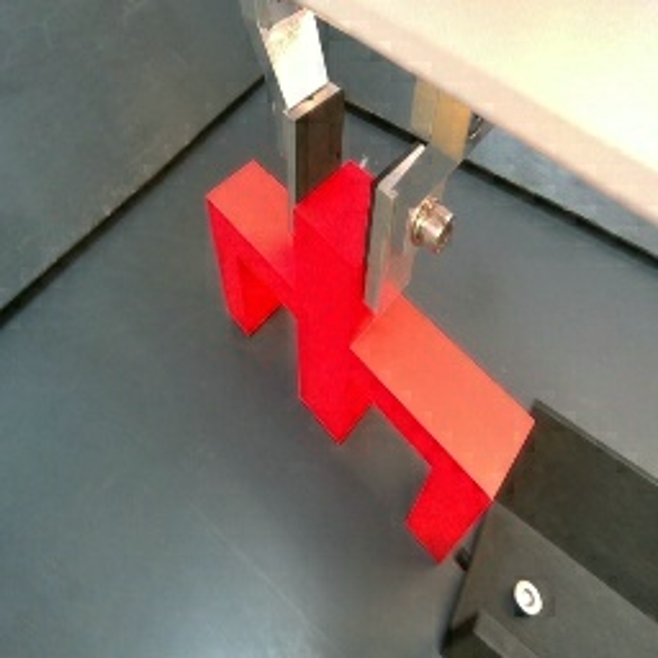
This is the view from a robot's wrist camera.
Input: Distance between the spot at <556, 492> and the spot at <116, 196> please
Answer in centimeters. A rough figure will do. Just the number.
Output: 29
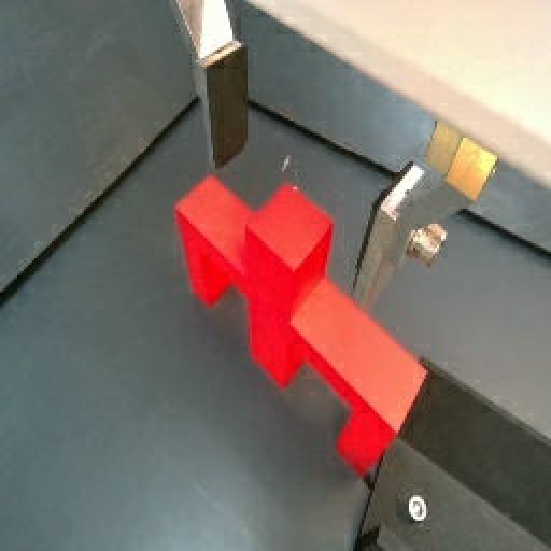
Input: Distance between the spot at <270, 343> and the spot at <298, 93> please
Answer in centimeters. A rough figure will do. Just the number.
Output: 22
